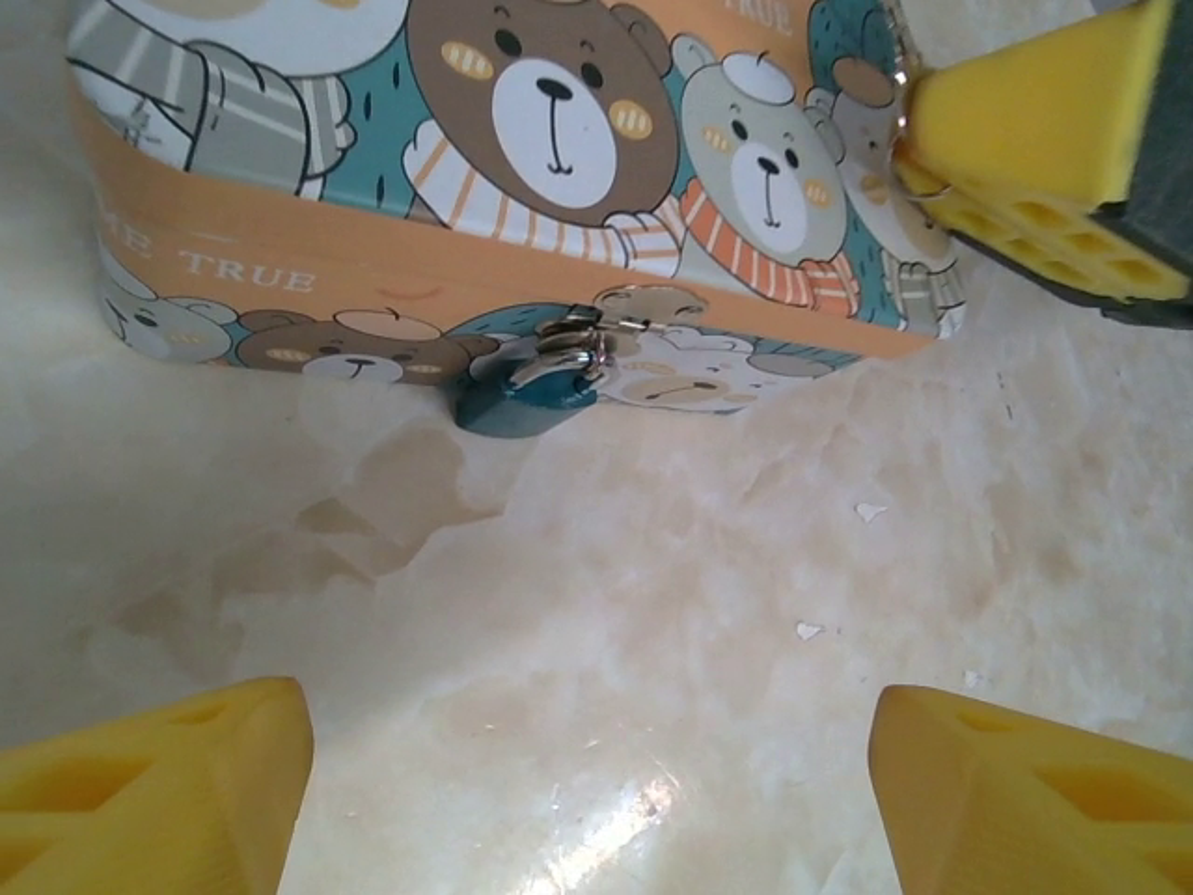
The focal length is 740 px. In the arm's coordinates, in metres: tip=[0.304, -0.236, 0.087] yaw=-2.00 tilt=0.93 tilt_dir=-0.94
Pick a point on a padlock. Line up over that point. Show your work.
Padlock: pixel (528, 398)
Where the gripper would land: (397, 710)
Error right in the picture ~ 0.013 m
Error up in the picture ~ 0.064 m
Picture right, in the arm's axes = (cos(yaw), sin(yaw)) = (cos(-2.00), sin(-2.00)) = (-0.416, -0.909)
Picture up, in the arm's axes = (-sin(yaw), cos(yaw)) = (0.909, -0.416)
Move = error right * picture right + error up * picture up = 0.013 * (-0.416, -0.909) + 0.064 * (0.909, -0.416) = (0.053, -0.038) m
Goal = tip + move = (0.304, -0.236) + (0.053, -0.038) = (0.357, -0.274) m
Distance to move = sqrt(0.053**2 + (-0.038)**2) = 0.065 m
Lined up before the move (within 0.02 m)? 0.065 >= 0.02, so no
